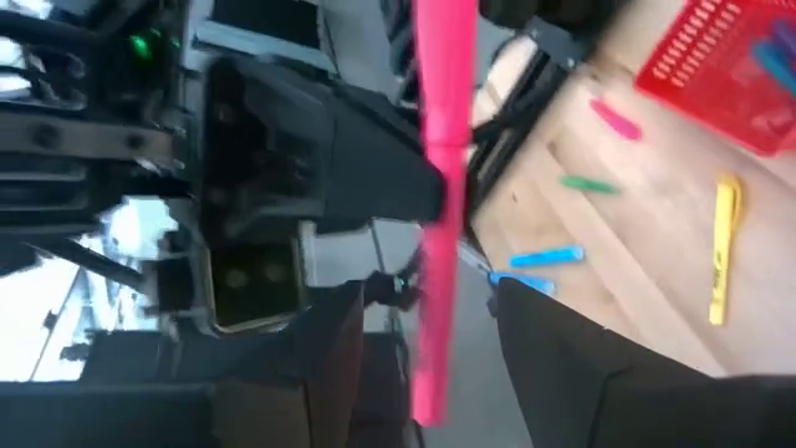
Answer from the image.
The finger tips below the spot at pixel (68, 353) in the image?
No.

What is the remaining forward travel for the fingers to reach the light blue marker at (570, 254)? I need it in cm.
Roughly 36.5 centimeters ahead of the tips.

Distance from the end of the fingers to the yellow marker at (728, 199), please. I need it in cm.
About 38.5 centimeters straight-line.

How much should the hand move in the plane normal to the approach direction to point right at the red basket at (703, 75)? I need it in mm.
To center the red basket at (703, 75) on the tool axis, the gripper moves 295 millimeters to the right and 58 millimeters up.

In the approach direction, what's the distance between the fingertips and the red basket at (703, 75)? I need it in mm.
327 millimeters.

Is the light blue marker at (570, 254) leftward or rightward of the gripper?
Right, as far as I can tell.

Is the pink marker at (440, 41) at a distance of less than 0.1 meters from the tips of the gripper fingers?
Yes

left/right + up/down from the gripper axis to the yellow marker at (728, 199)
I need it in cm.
To line the gripper up with the yellow marker at (728, 199) in its own frame, it should move 29.0 centimeters to the right and 4.7 centimeters down.

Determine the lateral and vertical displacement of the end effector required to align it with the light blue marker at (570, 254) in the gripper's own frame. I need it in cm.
You'd move 21.0 centimeters to the right and 15.4 centimeters down.

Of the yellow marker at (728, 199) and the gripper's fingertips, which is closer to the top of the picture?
The yellow marker at (728, 199) is nearer the top of the picture than the gripper's fingertips.

